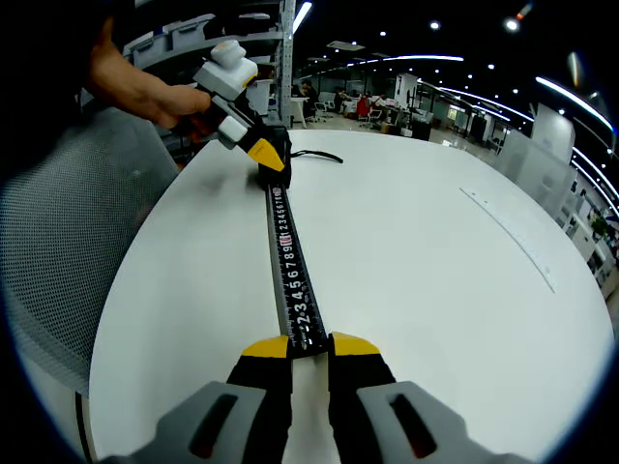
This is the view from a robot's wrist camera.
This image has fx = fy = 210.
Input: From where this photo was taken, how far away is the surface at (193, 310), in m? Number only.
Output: 0.138
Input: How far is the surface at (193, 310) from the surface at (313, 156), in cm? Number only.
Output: 37.3
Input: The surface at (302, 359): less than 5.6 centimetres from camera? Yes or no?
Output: No
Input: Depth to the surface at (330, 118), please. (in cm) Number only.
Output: 484.4
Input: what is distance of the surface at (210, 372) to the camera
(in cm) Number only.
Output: 10.4
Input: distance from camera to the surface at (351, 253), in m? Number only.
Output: 0.196
